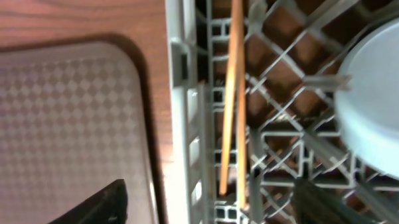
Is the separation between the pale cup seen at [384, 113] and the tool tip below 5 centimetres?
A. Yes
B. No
B
